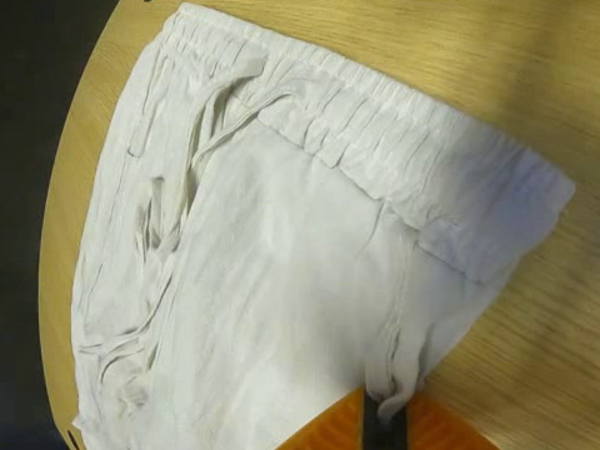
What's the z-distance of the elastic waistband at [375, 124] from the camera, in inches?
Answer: The depth is 6.0 in.
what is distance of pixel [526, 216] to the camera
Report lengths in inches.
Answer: Roughly 4.4 in.
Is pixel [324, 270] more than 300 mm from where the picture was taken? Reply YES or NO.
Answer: NO
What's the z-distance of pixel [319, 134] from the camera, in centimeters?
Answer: Depth: 16.8 cm.
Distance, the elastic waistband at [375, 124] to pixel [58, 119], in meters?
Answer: They're about 0.535 m apart.
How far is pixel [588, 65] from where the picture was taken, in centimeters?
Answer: The depth is 10.0 cm.
